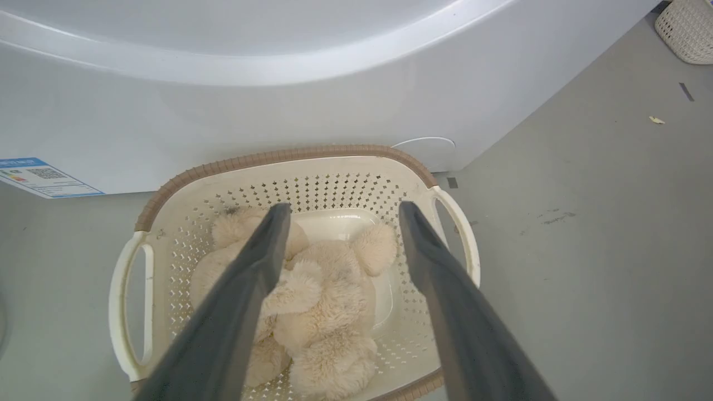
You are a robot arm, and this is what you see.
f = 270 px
Input: So how far away from us is the fluffy cream-beige teddy bear at <328, 295> in this picture?
[A] 52.7 cm [B] 14.4 cm [C] 27.5 cm
Output: C
Input: what depth is the oval cream plastic basket at <278, 159> at
[A] 28.7 cm [B] 52.6 cm
Output: A
Input: Camera-to-spot at <332, 206> range?
[A] 10.2 cm [B] 20.4 cm [C] 40.8 cm
Output: C
Input: Give me the difference in range between the spot at <157, 174> and the spot at <112, 87>, the first being farther.
[A] 7.4 cm [B] 13.0 cm
Output: B
